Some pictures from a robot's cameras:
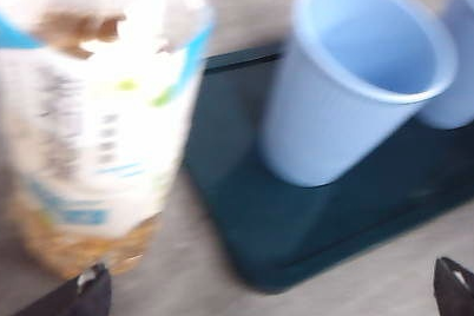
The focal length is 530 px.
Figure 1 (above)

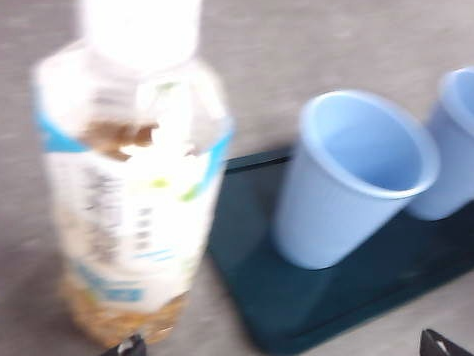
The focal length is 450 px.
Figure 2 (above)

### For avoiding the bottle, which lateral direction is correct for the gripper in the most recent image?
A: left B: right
B

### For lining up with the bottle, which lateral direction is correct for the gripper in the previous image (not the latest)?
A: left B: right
A

